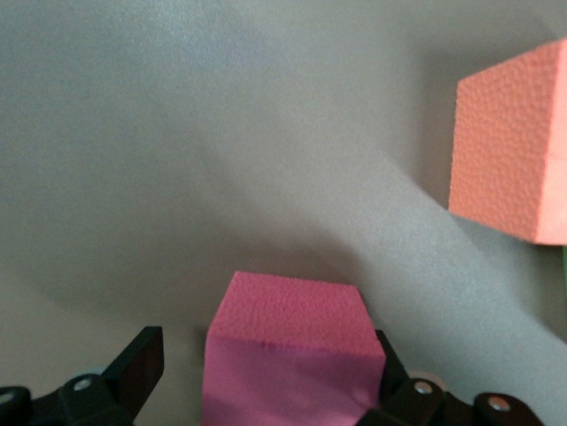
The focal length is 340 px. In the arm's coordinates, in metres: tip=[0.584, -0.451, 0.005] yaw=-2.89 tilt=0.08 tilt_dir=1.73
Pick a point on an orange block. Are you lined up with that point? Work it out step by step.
Orange block: at (515, 150)
Spot straight below the gripper: (264, 346)
Error right in the picture ≈ 0.088 m
Error up in the picture ≈ 0.090 m
Picture right, in the arm's axes = (cos(yaw), sin(yaw)) = (cos(-2.89), sin(-2.89)) = (-0.969, -0.249)
Picture up, in the arm's axes = (-sin(yaw), cos(yaw)) = (0.249, -0.969)
Move = error right × picture right + error up × picture up = 0.088 × (-0.969, -0.249) + 0.090 × (0.249, -0.969) = (-0.063, -0.109) m
Goal = tip + move = (0.584, -0.451) + (-0.063, -0.109) = (0.521, -0.560) m
Distance to move = √((-0.063)² + (-0.109)²) = 0.126 m
Lined up (within 0.02 m)? 0.126 ≥ 0.02, so no
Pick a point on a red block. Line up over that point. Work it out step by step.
Red block: at (291, 343)
Spot straight below the gripper: (264, 346)
Error right in the picture ≈ 0.014 m
Error up in the picture ≈ 0.029 m
Picture right, in the arm's axes = (cos(yaw), sin(yaw)) = (cos(-2.89), sin(-2.89)) = (-0.969, -0.249)
Picture up, in the arm's axes = (-sin(yaw), cos(yaw)) = (0.249, -0.969)
Move = error right × picture right + error up × picture up = 0.014 × (-0.969, -0.249) + 0.029 × (0.249, -0.969) = (-0.006, -0.032) m
Goal = tip + move = (0.584, -0.451) + (-0.006, -0.032) = (0.578, -0.483) m
Distance to move = √((-0.006)² + (-0.032)²) = 0.033 m
Lined up before moving (within 0.02 m)? 0.033 ≥ 0.02, so no
